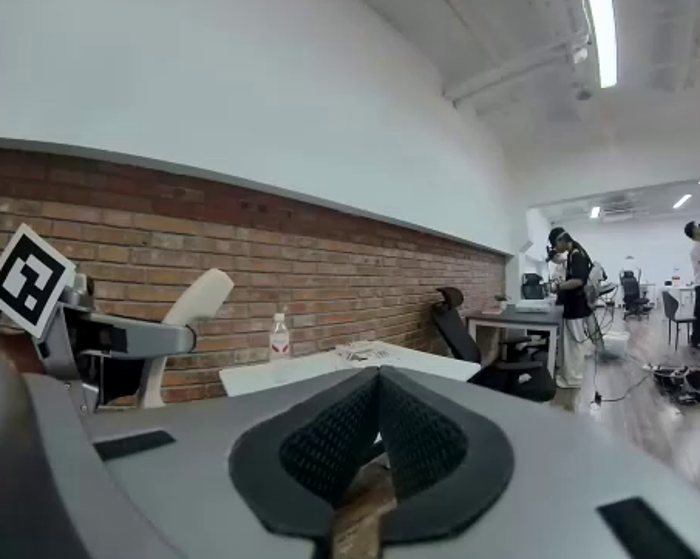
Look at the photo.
### Guess how far point (234, 54) is from the lens. Answer in centimetres. Digits only.
63.7

### need distance point (193, 65) to point (234, 54)
Answer in centimetres. Digits only.
17.8

### Give me the direct distance from point (376, 159) to point (379, 147). Answer in centimetres. Digits only.
8.9

